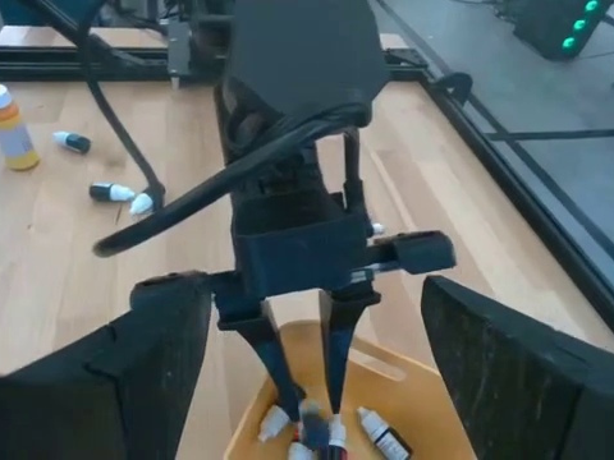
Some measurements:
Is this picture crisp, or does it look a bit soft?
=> It looks a bit soft, with fine details such as the bottle labels blurred.
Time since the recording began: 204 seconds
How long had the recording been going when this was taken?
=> 204 seconds
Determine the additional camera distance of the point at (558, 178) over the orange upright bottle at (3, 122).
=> about 1.703 m
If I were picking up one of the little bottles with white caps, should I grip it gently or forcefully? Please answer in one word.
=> Gently
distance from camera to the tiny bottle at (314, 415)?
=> about 0.315 m
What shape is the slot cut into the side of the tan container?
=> It is a long, narrow slot with rounded ends.
